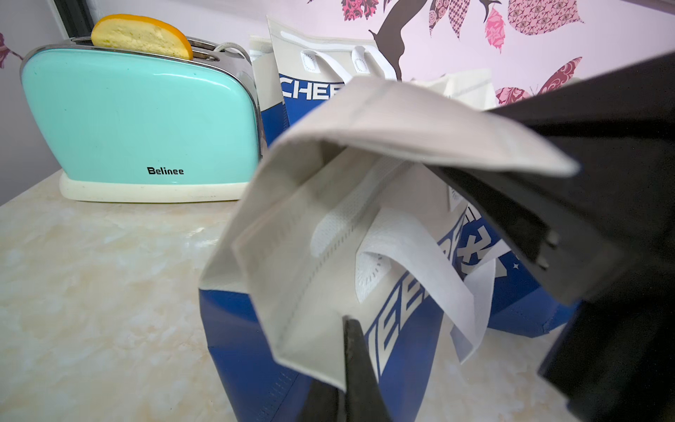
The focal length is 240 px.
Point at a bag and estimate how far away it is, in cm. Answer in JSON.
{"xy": [317, 63], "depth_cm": 31.4}
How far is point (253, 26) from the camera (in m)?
0.451
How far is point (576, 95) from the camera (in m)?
0.063
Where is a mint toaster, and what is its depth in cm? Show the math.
Pixel: (148, 123)
Edge pixels: (140, 52), (140, 202)
Size in the image = 202 - 52 = 150 px
Actual size ≈ 18.6 cm
Distance = focal length × actual size / size in the image = 240 × 18.6 / 150 = 29.8 cm
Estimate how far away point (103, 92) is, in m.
0.265
